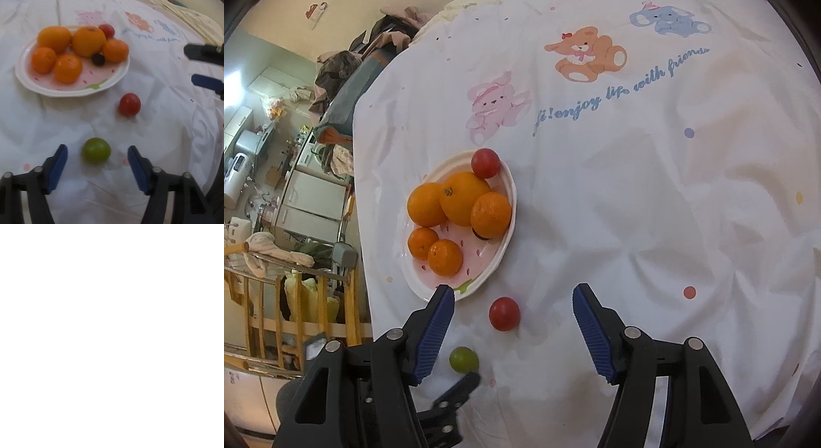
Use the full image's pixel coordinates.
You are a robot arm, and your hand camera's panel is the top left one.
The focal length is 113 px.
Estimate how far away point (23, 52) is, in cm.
14.9
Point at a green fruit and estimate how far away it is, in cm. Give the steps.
Location: (96, 150)
Edge pixels: (82, 147), (110, 154)
Size in pixels = sqrt((110 - 82)**2 + (154 - 147)**2) = 29 px
Physical size ~ 3.3 cm
Depth = focal length * physical size / size in pixels = 113 * 3.3 / 29 = 12.9 cm
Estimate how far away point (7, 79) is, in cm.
13.3
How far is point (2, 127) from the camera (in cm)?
11.5
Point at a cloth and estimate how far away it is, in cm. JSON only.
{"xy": [4, 119], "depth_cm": 11.8}
